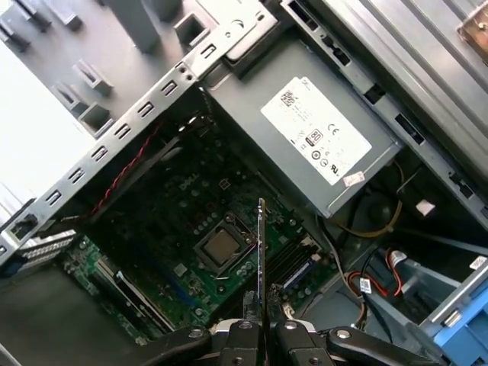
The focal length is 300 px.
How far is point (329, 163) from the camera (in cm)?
22.5
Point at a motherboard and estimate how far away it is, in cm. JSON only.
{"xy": [168, 258], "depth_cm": 36.4}
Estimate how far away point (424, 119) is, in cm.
21.0
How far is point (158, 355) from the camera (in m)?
0.097
